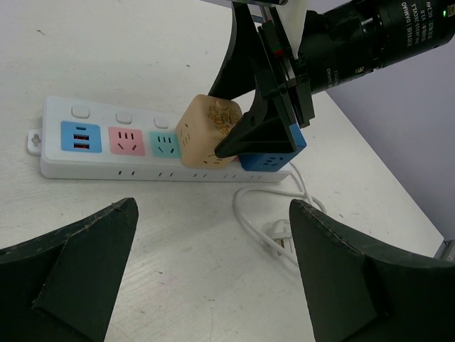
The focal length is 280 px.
Moving the tan plug @ (x=210, y=117) toward the white power strip @ (x=87, y=140): is that a move to the left or to the right in this view?
a. left
b. right
-> a.
After the gripper moves 200 millimeters in its pointing direction, are the fingertips beyond the point level with the white power strip @ (x=87, y=140)?
a. Yes
b. No
-> a.
